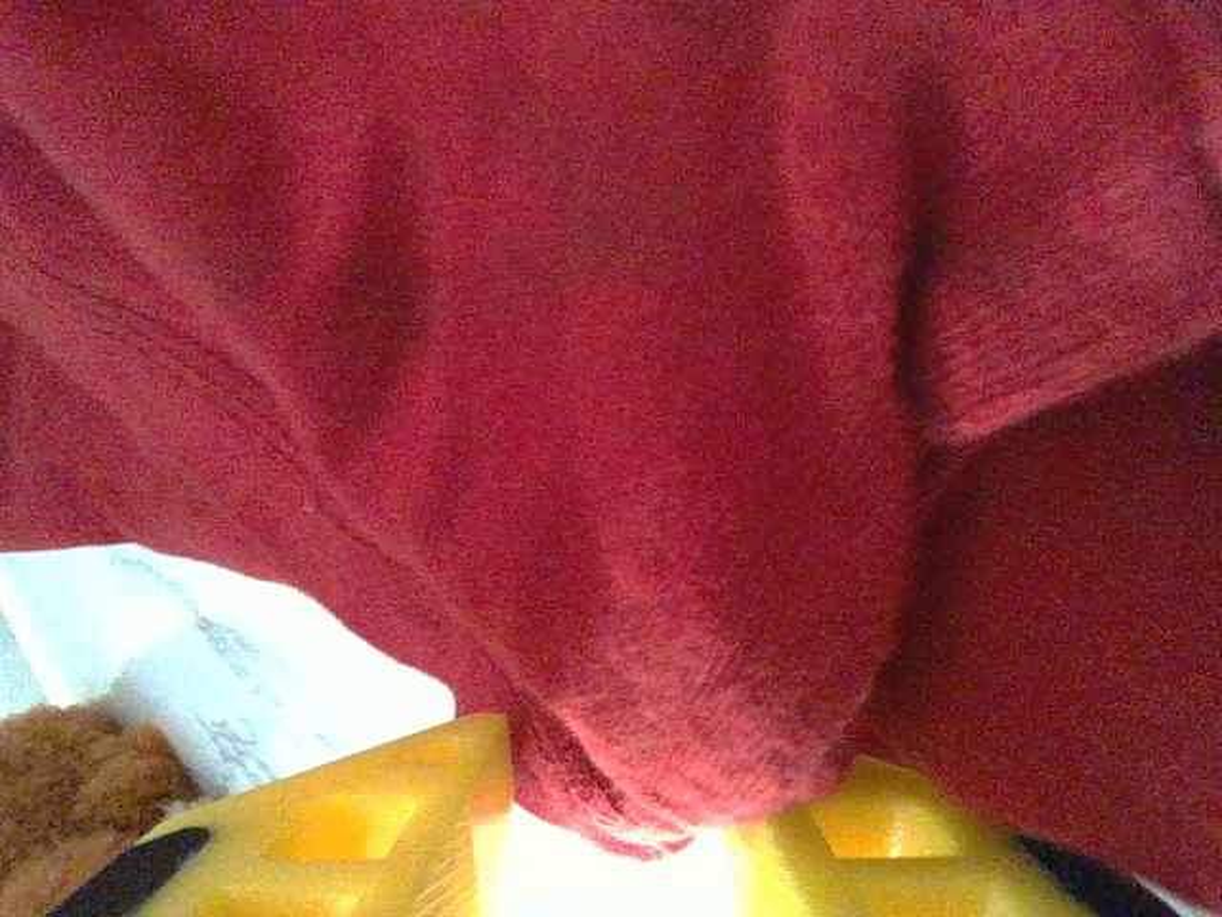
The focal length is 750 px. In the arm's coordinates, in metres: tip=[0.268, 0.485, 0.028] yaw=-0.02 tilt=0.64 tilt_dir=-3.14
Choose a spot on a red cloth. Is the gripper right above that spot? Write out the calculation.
Red cloth: pixel (655, 354)
Going straight down, the gripper lands at: (615, 754)
Error right in the image ≈ 0.005 m
Error up in the image ≈ 0.053 m
Image right, in the arm's axes = (cos(yaw), sin(yaw)) = (cos(-0.02), sin(-0.02)) = (1.000, -0.020)
Image up, in the arm's axes = (-sin(yaw), cos(yaw)) = (0.020, 1.000)
Move = error right · image right + error up · image up = 0.005 · (1.000, -0.020) + 0.053 · (0.020, 1.000) = (0.006, 0.053) m
Goal = tip + move = (0.268, 0.485) + (0.006, 0.053) = (0.274, 0.538) m
Length of the move = √(0.006² + 0.053²) = 0.053 m
Lined up (within 0.02 m)? 0.053 ≥ 0.02, so no
